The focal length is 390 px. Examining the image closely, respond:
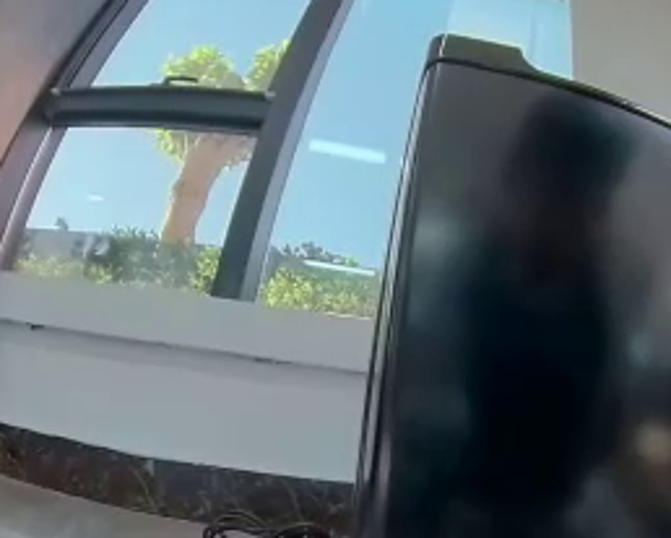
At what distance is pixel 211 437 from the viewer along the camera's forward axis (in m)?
0.673

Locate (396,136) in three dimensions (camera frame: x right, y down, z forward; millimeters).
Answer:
(175, -421, 1259)

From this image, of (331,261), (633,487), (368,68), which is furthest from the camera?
(368,68)

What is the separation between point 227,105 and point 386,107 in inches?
19.29

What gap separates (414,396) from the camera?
0.183 m

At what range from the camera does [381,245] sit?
1.133 m

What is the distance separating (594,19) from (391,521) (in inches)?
78.05

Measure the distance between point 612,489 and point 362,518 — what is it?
0.139m

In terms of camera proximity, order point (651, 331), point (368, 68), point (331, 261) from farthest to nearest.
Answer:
point (368, 68) > point (331, 261) > point (651, 331)

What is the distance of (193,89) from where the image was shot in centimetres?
133.5

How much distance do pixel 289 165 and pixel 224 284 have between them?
16.05 inches

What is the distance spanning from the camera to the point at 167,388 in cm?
71.0

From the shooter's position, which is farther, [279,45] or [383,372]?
[279,45]

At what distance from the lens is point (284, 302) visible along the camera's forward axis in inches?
42.81

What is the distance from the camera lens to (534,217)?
0.211 metres

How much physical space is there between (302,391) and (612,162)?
598 millimetres

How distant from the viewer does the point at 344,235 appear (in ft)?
3.766

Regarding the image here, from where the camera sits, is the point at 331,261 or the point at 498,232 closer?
the point at 498,232

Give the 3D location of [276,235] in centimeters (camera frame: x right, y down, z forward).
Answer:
(-16.0, -9.3, 115.4)

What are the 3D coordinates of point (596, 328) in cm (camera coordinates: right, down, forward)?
(14.3, 2.8, 18.5)

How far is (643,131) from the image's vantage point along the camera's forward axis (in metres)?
0.229

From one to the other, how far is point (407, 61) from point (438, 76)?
1287 millimetres

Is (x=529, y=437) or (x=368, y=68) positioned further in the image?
(x=368, y=68)
